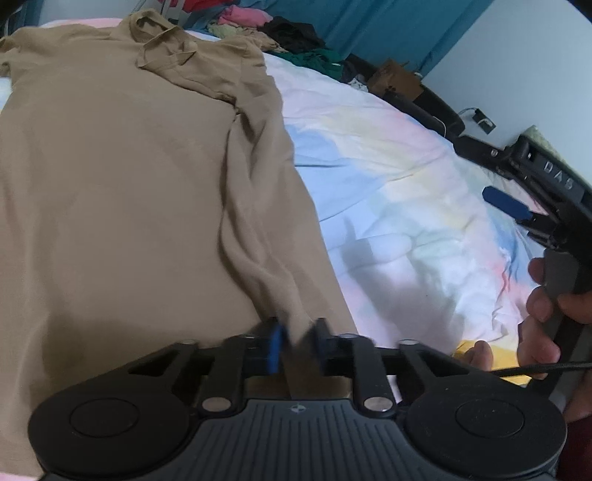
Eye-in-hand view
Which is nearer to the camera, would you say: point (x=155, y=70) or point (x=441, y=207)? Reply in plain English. The nearer to the camera, of point (x=155, y=70) and point (x=441, y=207), is point (x=155, y=70).
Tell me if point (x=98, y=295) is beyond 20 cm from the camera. no
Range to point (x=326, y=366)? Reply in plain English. The range from the camera to point (x=326, y=366) is 9.7 cm.
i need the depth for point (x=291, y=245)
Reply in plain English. Point (x=291, y=245) sits 19.6 cm from the camera.
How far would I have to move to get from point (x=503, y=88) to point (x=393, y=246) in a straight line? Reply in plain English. Measured point to point, point (x=503, y=88) and point (x=393, y=246) are 175.8 cm apart.
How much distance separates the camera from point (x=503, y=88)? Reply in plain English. Point (x=503, y=88) has a depth from the camera of 111.0 cm.
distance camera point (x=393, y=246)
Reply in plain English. In camera coordinates, point (x=393, y=246) has a depth of 31.9 cm.
